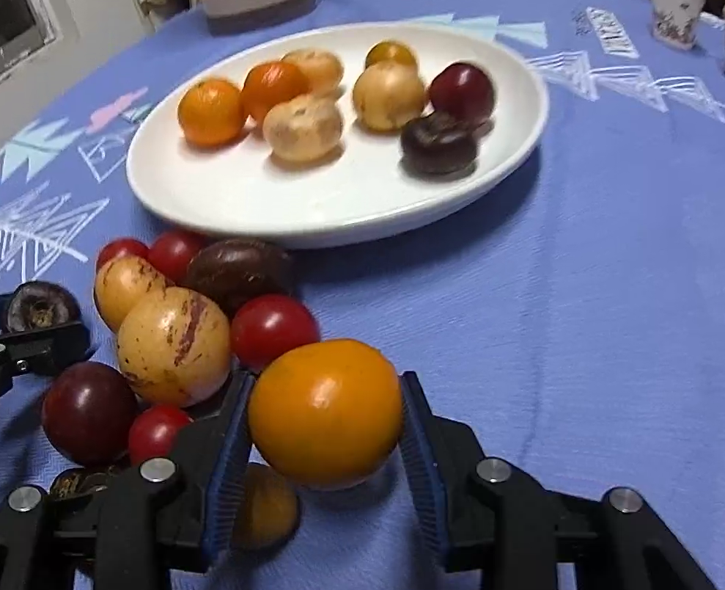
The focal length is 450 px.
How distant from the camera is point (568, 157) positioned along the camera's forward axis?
9.45 inches

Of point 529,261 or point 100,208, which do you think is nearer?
point 529,261

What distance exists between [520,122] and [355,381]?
18.9 centimetres

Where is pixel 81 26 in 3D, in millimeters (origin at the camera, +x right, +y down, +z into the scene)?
(-916, -886, 1079)

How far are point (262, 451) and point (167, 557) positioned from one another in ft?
0.149

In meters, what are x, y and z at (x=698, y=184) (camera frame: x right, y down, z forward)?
(0.207, -0.063, 0.213)

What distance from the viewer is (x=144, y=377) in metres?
0.141

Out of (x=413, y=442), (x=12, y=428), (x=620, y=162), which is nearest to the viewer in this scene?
(x=413, y=442)

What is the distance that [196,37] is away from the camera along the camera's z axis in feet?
1.716

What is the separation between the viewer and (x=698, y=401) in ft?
0.448

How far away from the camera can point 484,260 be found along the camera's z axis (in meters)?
0.198

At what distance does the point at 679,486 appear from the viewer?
0.119 metres

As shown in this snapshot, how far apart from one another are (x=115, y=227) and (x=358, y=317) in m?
0.174

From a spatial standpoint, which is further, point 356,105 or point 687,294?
point 356,105

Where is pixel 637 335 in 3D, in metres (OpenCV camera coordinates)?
(0.114, 0.018, 0.160)

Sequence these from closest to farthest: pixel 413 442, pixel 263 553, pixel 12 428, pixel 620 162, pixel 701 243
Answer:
pixel 413 442
pixel 263 553
pixel 12 428
pixel 701 243
pixel 620 162

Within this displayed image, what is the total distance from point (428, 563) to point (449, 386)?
6.4 centimetres

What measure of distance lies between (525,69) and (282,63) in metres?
0.153

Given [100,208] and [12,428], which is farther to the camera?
[100,208]

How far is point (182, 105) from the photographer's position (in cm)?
25.7

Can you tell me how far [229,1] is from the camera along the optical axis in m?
0.472

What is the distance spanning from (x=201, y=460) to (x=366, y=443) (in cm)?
3.8

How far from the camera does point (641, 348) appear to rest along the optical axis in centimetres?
15.7
